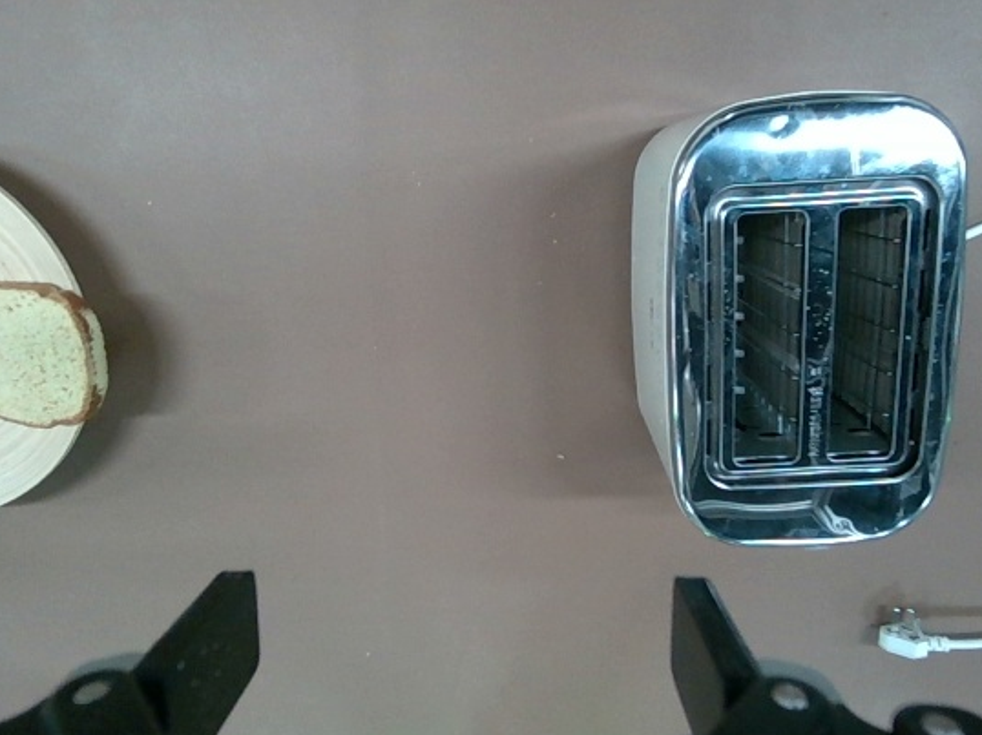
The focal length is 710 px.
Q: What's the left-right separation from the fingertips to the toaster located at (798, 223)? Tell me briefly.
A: Roughly 6.3 inches to the right for the toaster.
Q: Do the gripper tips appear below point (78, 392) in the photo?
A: Yes.
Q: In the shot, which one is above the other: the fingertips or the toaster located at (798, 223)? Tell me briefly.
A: The toaster located at (798, 223) appears above the fingertips in the shot.
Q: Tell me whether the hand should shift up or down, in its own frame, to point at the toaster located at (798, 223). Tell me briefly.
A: Move the gripper up.
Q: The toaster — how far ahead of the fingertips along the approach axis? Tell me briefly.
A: Roughly 8.5 inches ahead of the tips.
